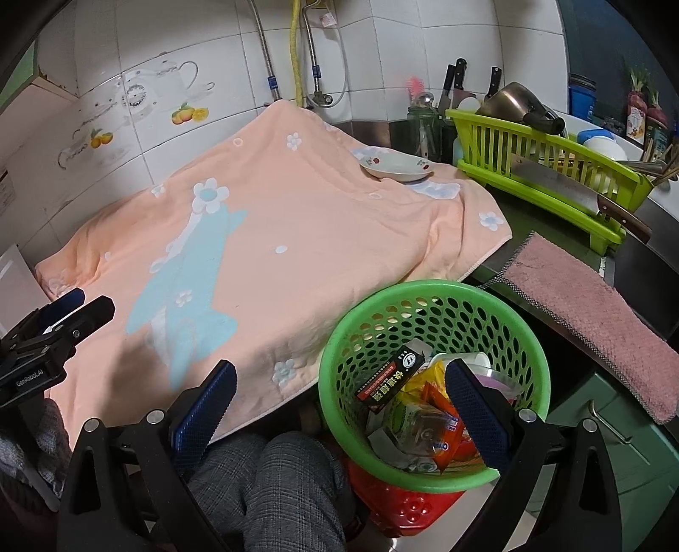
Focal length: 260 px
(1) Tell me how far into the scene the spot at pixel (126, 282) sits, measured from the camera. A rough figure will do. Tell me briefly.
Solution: It's 42 cm away.
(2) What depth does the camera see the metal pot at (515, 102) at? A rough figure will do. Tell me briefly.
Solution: I'd say 32 cm.
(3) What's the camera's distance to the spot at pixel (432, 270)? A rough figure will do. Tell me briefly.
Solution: Approximately 36 cm.
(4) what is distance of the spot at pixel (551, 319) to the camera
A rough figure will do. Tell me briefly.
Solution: 25 cm, roughly.
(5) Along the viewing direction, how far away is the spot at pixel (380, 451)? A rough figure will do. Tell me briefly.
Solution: Close to 31 cm.
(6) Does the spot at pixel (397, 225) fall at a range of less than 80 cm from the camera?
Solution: Yes.
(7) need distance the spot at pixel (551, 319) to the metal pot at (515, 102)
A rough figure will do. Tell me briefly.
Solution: Roughly 41 cm.
